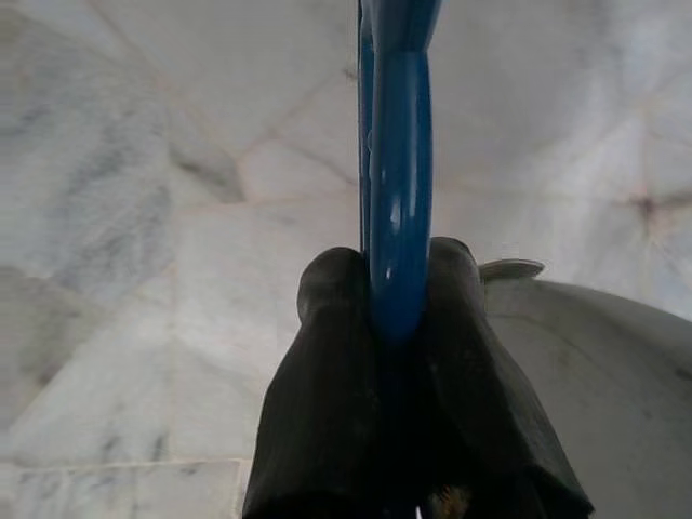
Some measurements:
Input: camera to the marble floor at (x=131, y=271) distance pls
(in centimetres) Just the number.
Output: 61.9
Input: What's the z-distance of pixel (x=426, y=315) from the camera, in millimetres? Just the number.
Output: 68
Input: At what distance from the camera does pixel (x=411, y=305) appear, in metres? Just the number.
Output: 0.066
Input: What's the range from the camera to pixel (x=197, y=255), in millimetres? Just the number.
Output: 620
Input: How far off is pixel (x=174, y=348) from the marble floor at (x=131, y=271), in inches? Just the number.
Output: 5.0
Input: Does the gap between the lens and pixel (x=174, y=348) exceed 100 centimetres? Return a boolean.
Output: false
